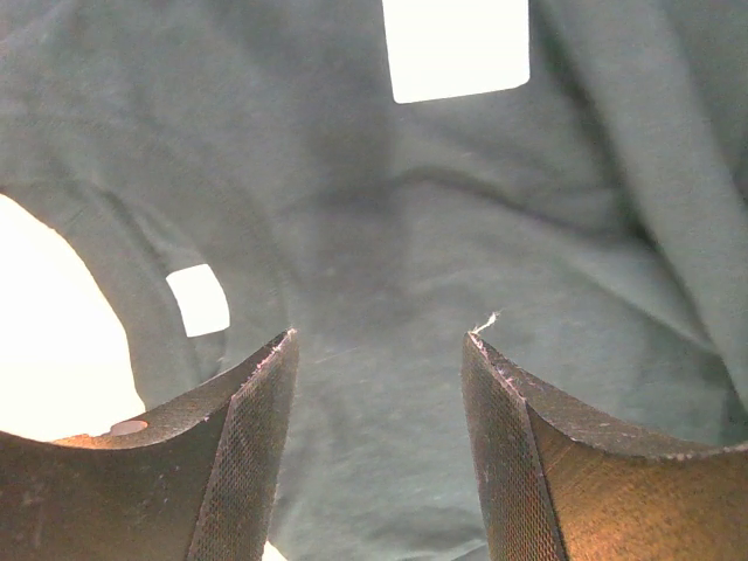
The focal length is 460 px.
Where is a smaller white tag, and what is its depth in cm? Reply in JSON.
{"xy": [200, 298], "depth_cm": 20.8}
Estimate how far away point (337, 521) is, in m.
0.263
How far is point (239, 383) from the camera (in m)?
0.101
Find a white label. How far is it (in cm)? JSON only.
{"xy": [456, 48], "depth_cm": 17.0}
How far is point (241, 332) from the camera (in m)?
0.215
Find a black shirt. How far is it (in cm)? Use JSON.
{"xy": [386, 234], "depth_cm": 19.8}
